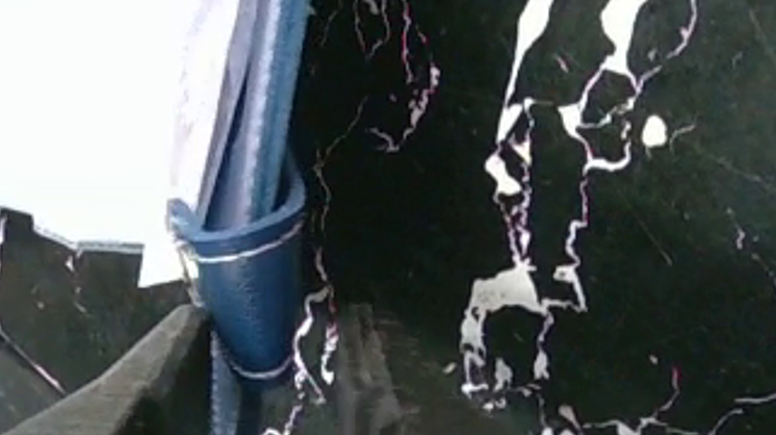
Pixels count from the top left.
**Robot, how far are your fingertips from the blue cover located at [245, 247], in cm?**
1.3cm

